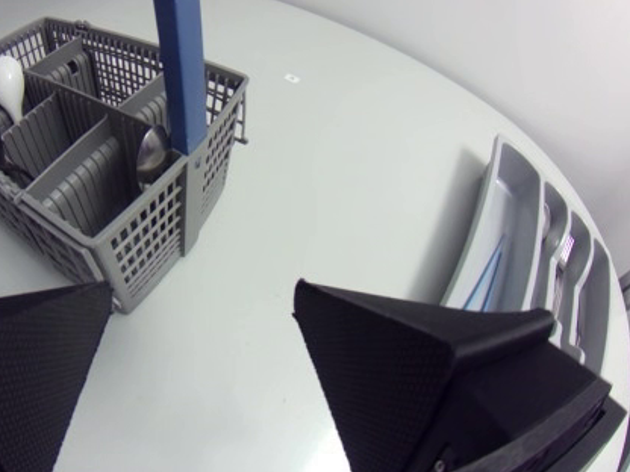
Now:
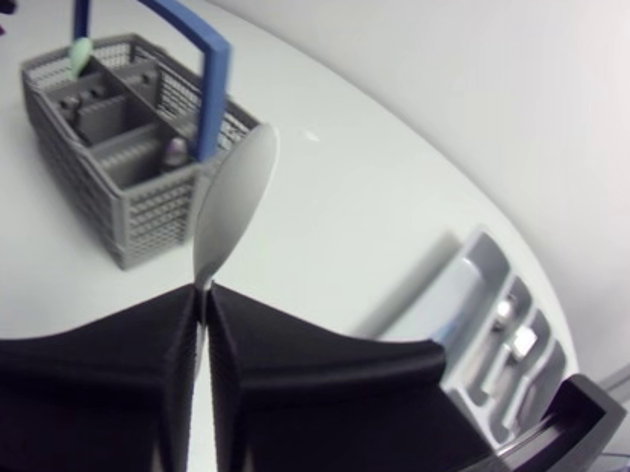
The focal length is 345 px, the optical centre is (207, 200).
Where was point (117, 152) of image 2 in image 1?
[67, 174]
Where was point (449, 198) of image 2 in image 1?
[451, 112]
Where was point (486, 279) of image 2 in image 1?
[514, 192]
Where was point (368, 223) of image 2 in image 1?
[385, 163]
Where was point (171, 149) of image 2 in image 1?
[142, 148]
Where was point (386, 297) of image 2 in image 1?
[431, 244]
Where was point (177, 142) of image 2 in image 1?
[146, 137]
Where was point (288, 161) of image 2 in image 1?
[275, 114]
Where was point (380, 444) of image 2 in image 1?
on the gripper
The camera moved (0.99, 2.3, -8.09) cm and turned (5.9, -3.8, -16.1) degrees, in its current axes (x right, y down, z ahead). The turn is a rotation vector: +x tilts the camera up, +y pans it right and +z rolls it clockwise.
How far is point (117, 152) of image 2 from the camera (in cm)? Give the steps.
Same point in image 1: (67, 174)
Lens distortion: too large to triangulate
Depth ≈ 27.3 cm
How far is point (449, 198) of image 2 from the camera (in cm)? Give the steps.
Same point in image 1: (451, 112)
Lens distortion: too large to triangulate
Depth ≈ 48.6 cm
